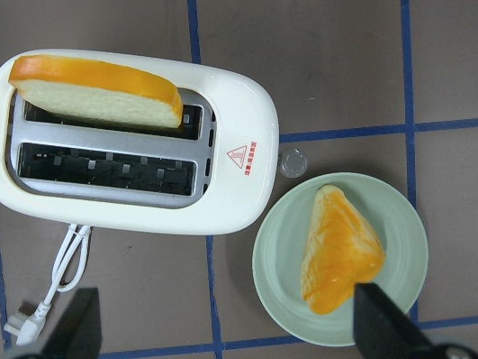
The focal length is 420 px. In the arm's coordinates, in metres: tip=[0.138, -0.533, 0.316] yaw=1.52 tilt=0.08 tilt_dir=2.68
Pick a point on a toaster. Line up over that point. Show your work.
Toaster: pixel (200, 178)
Where the gripper would land: (202, 213)
Error right in the image ≈ -0.001 m
Error up in the image ≈ 0.026 m
Image right, in the arm's axes = (cos(yaw), sin(yaw)) = (cos(1.52), sin(1.52)) = (0.051, 0.999)
Image up, in the arm's axes = (-sin(yaw), cos(yaw)) = (-0.999, 0.051)
Move = error right · image right + error up · image up = -0.001 · (0.051, 0.999) + 0.026 · (-0.999, 0.051) = (-0.026, 0.000) m
New position = tip + move = (0.138, -0.533) + (-0.026, 0.000) = (0.112, -0.533) m
Distance to move = √((-0.026)² + 0.000²) = 0.026 m
Lined up before the move (within 0.02 m)? 0.026 ≥ 0.02, so no
